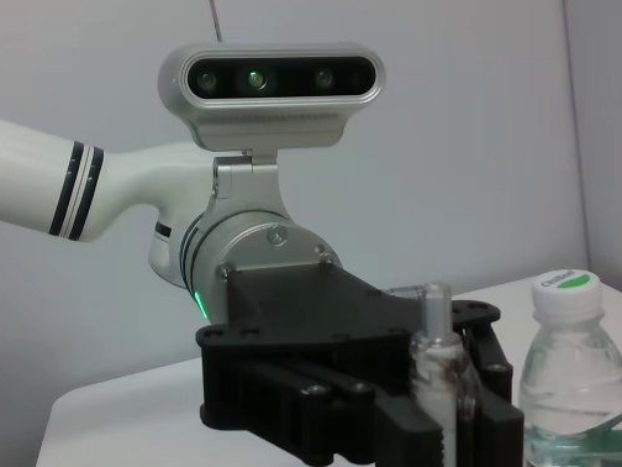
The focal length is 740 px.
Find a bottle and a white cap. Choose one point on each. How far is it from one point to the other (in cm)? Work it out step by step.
Bottle: at (578, 387), depth ≈ 37.5 cm
White cap: at (567, 295), depth ≈ 36.5 cm
Offset across the image ≈ 4.7 cm
Depth offset = 37.5 − 36.5 = 1.0 cm
Distance = √(offset across the image² + depth offset²) = √(4.7² + 1.0²) = 4.8 cm
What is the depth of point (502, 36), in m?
0.80
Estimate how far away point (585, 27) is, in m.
0.76
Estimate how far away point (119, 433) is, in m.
0.70
